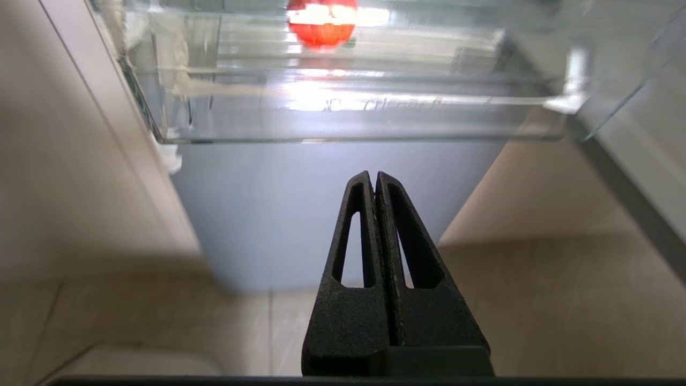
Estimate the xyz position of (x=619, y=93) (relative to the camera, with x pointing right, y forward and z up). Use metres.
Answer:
(0.284, 0.351, 0.104)

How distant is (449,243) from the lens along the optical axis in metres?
1.188

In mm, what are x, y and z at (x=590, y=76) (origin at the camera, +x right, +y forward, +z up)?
(275, 381, 132)

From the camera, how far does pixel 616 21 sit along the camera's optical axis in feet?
1.125

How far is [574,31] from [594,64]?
0.047 metres

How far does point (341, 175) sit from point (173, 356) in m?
0.720

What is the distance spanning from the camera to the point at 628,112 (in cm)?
34.5

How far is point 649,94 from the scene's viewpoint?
0.324 metres

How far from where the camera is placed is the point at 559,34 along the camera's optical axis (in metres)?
0.410

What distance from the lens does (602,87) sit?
369mm

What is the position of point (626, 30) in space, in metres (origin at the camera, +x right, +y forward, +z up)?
(0.278, 0.336, 0.162)

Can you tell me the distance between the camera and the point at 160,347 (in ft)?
3.096

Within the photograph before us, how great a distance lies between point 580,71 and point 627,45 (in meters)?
0.057

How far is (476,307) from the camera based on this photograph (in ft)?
3.564

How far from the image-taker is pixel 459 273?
44.85 inches

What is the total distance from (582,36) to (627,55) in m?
0.059

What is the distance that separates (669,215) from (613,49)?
0.176 meters
